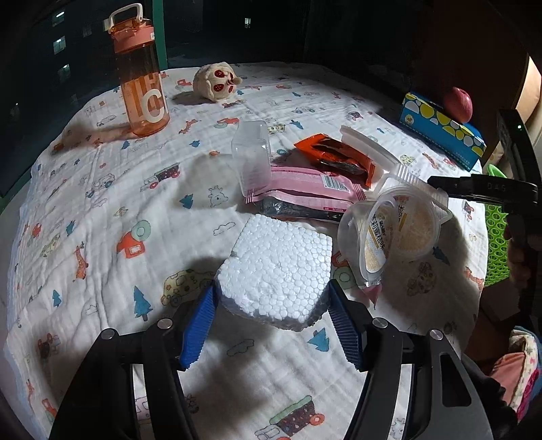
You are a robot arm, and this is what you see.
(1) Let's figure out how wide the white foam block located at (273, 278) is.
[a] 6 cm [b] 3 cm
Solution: a
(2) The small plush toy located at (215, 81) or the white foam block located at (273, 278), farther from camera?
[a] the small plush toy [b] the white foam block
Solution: a
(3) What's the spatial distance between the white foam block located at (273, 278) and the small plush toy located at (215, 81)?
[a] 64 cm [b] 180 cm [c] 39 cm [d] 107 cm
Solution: c
